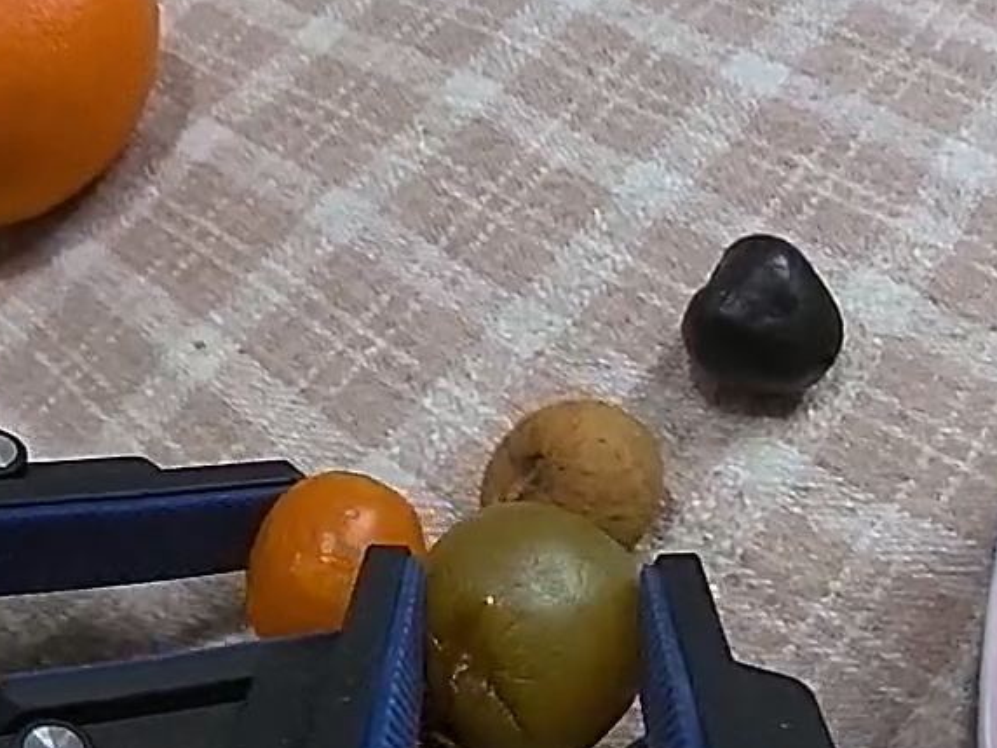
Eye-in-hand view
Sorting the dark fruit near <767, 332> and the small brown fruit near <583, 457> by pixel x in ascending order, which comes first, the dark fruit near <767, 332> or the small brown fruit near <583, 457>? The small brown fruit.
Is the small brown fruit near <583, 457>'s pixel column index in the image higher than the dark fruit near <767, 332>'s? No.
